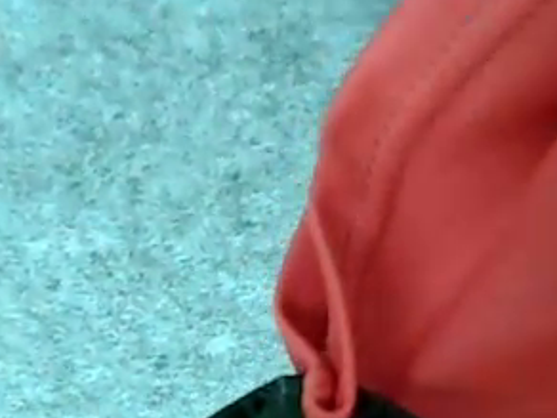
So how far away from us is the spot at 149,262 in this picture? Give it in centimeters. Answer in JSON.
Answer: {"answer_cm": 17.7}
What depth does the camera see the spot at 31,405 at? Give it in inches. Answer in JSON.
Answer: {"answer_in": 8.0}
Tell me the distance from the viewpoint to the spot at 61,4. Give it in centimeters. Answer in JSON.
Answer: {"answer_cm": 14.8}
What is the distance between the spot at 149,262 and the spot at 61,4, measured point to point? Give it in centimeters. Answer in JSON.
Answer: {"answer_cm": 5.4}
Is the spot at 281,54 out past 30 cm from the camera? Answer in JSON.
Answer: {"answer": false}
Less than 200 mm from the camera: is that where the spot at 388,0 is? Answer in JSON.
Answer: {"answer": true}
